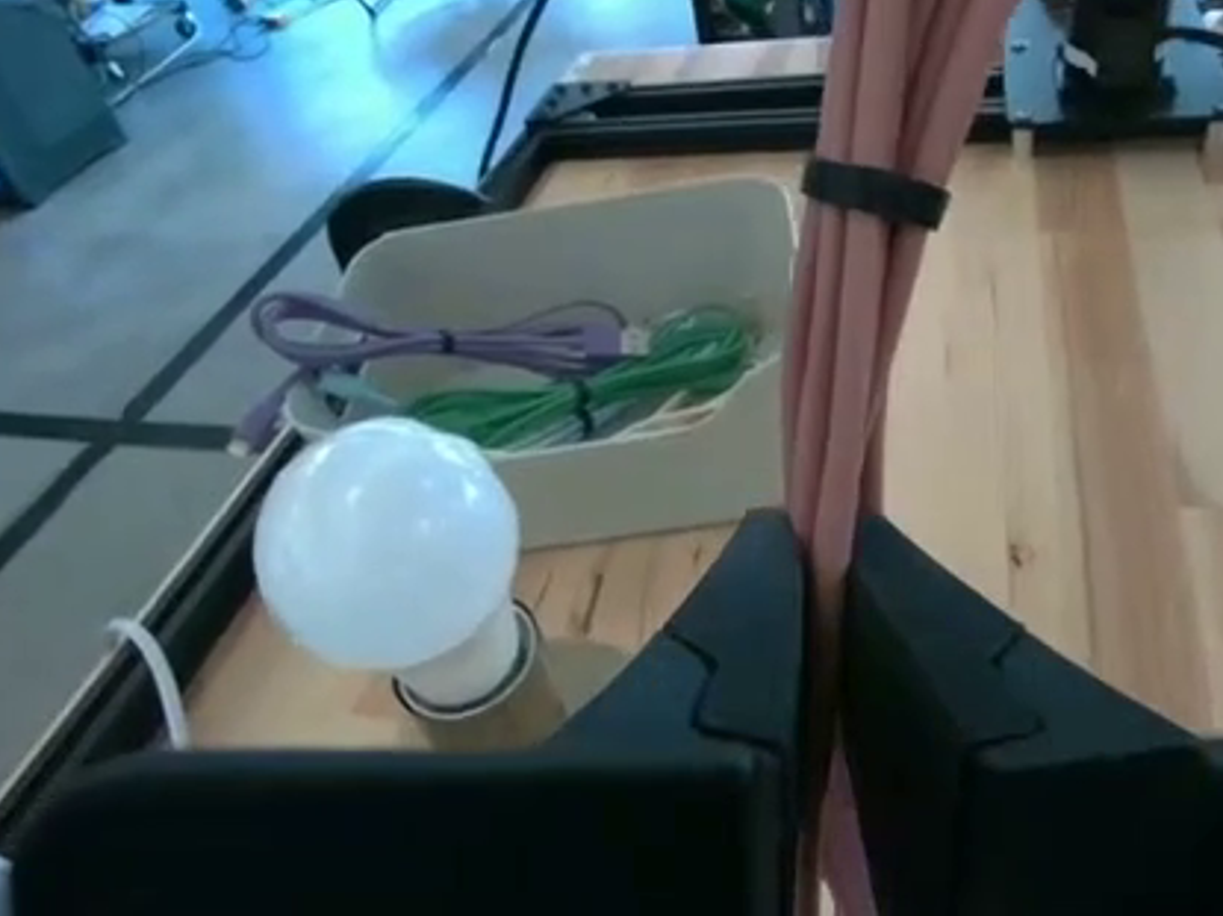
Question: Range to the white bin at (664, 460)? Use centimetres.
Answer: I'd estimate 34.1 centimetres.

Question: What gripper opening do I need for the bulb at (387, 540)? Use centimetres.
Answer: Looks like 5.5 centimetres.

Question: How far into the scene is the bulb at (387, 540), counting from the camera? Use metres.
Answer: It's about 0.204 metres away.

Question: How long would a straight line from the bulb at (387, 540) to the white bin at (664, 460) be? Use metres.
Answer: Roughly 0.146 metres in a straight line.

